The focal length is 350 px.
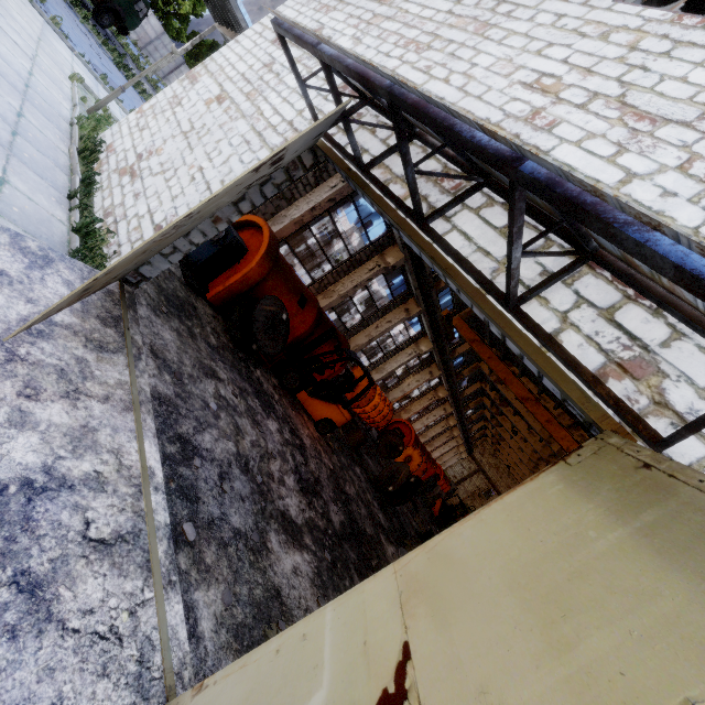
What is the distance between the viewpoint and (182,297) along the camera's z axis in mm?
7746

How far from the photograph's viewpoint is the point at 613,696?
1.29 meters

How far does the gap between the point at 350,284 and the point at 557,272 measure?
1361 centimetres

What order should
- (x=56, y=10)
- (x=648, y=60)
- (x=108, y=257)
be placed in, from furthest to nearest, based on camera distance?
1. (x=56, y=10)
2. (x=108, y=257)
3. (x=648, y=60)

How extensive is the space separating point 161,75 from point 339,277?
44.7 m

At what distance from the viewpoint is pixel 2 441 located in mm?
2988

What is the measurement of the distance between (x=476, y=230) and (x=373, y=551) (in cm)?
848

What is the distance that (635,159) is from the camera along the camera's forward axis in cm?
347

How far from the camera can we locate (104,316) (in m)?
4.93

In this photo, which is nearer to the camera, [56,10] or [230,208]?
[230,208]

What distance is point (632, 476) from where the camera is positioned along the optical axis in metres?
2.04

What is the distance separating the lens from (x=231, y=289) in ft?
29.0

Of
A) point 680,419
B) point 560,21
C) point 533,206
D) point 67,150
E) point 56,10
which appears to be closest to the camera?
point 680,419

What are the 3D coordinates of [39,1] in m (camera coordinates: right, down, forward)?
(-11.88, -13.30, 13.37)

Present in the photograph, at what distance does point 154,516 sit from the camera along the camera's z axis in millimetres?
3629

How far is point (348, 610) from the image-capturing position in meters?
2.42

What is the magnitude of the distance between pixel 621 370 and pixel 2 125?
978 centimetres

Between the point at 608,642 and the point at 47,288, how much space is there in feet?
20.0

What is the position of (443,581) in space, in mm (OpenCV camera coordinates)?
(561, 1411, 2176)

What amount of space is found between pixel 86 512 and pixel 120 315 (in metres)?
3.06

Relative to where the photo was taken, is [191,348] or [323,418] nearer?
[191,348]

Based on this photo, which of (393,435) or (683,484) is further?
(393,435)

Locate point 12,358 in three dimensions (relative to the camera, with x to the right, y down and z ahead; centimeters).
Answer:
(-339, 6, 352)
